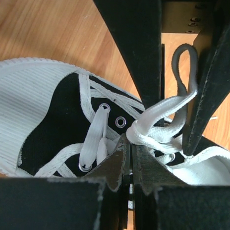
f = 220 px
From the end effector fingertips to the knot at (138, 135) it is 3.7 cm.
